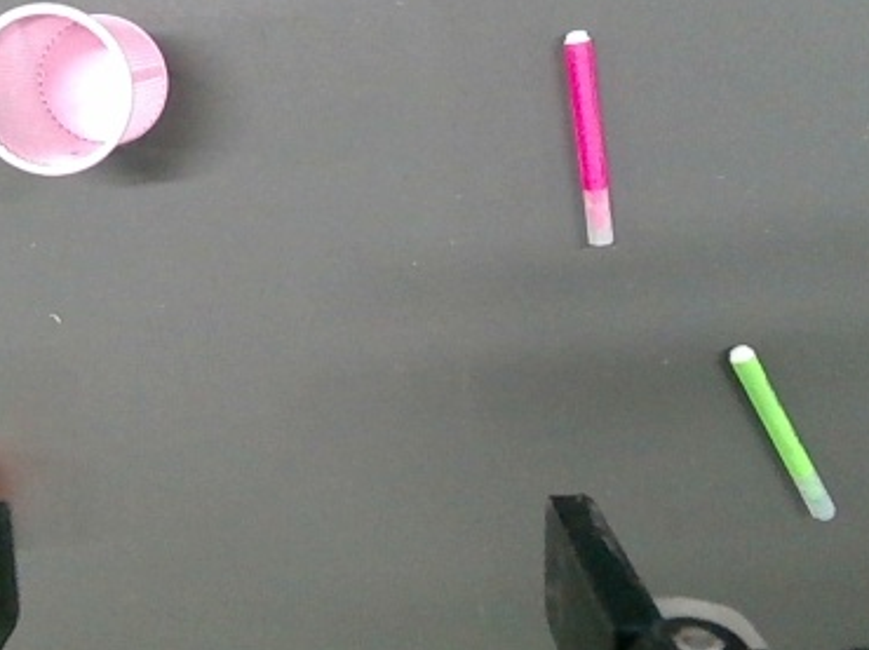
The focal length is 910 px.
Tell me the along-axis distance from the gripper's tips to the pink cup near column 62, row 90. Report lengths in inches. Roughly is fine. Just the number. 15
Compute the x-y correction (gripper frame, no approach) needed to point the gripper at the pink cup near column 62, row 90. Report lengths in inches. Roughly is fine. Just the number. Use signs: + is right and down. [-6, -4]
